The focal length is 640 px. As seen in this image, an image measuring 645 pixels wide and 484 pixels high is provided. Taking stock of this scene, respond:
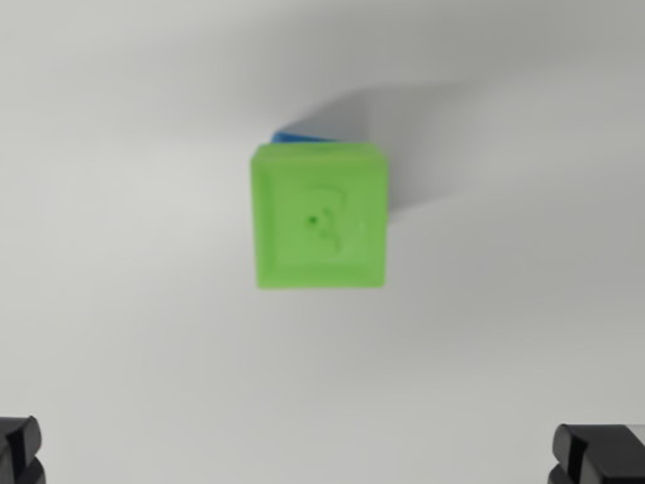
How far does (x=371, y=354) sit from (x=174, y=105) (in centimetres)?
18.4

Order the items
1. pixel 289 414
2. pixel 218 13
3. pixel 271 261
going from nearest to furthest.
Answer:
pixel 271 261 → pixel 218 13 → pixel 289 414

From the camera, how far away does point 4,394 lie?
0.396 m

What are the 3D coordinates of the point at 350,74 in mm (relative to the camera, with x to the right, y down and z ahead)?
(15, -89, 346)

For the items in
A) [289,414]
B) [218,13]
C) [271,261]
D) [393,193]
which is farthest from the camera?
[289,414]

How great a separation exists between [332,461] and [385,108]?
0.222 meters

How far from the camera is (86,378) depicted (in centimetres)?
39.3

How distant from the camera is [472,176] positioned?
0.360m

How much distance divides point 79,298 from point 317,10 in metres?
0.213

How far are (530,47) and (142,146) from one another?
213 mm

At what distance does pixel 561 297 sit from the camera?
0.378 metres

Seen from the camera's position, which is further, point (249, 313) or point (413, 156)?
point (249, 313)

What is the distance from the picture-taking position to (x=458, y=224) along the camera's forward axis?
14.45 inches

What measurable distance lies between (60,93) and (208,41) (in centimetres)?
8.6

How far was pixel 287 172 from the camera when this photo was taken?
0.839 ft

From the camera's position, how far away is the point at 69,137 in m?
0.355

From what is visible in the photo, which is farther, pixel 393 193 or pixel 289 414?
pixel 289 414

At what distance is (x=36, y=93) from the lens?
0.349 meters

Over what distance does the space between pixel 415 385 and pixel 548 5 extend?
0.224m

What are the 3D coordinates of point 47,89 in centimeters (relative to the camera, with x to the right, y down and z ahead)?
(-14.8, -8.2, 34.8)

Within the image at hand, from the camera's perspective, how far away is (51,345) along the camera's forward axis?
15.25 inches

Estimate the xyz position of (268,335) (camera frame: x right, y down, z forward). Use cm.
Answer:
(-3.3, 5.6, 38.5)
